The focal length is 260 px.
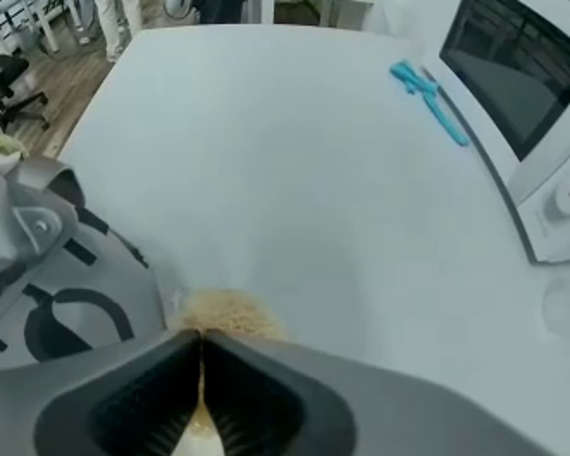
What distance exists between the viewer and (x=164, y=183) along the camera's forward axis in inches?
10.78

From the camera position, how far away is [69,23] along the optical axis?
6.269ft

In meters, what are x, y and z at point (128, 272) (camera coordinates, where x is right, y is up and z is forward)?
(-0.073, -0.023, 0.108)

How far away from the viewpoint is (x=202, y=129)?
323mm

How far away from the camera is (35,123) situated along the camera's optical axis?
1.148 m

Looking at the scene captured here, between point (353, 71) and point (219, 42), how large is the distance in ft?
0.913

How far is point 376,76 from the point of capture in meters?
0.455

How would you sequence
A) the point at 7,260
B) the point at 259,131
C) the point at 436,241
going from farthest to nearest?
the point at 259,131
the point at 436,241
the point at 7,260

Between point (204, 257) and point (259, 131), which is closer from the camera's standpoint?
point (204, 257)

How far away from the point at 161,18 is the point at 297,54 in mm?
2778

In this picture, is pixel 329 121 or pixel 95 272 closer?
pixel 95 272

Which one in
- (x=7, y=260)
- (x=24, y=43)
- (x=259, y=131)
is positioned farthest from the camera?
(x=24, y=43)

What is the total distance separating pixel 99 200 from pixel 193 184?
11.7 cm

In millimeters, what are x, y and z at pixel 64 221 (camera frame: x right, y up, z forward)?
(-89, 1, 80)

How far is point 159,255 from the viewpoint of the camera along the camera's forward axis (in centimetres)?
23.5

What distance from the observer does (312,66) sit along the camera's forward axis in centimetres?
44.1

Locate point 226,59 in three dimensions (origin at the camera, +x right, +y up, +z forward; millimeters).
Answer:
(-93, 316, 418)

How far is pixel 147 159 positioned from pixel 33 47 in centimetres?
339.3

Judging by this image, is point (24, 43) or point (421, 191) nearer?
point (421, 191)

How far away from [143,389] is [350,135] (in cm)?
37.1

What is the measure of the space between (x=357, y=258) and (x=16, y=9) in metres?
3.931

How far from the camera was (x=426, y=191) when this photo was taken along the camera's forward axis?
1.098 ft

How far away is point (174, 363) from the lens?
0.084 metres
